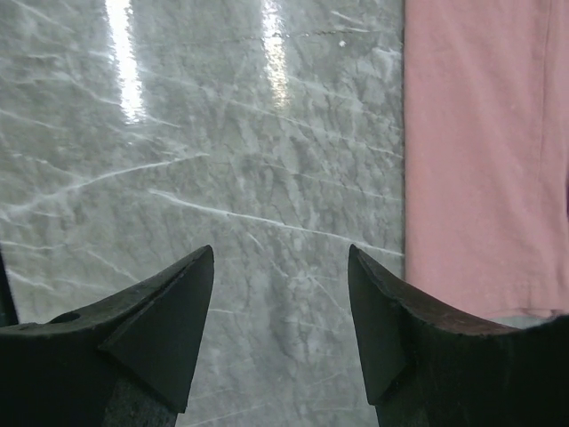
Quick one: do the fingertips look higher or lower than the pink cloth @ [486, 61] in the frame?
In the frame, the fingertips appear lower than the pink cloth @ [486, 61].

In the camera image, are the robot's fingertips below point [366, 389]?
Nope.

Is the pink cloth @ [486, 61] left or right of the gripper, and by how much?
15.5 cm right to line up with the pink cloth.

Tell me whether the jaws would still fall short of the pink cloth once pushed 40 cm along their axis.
Nope.

